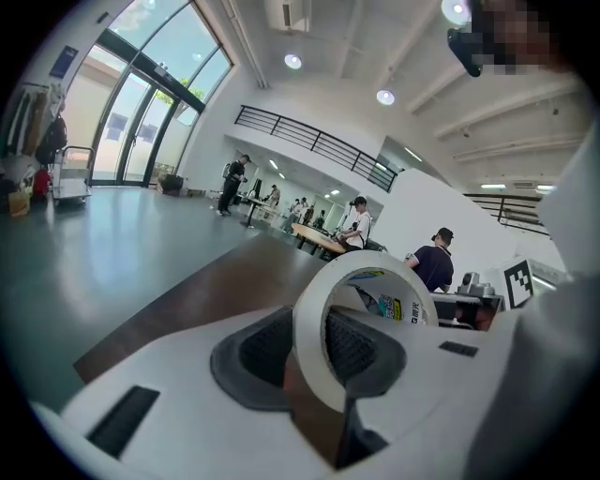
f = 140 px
Is the camera more than 0.29 meters away from the brown table at <235, 282>? Yes
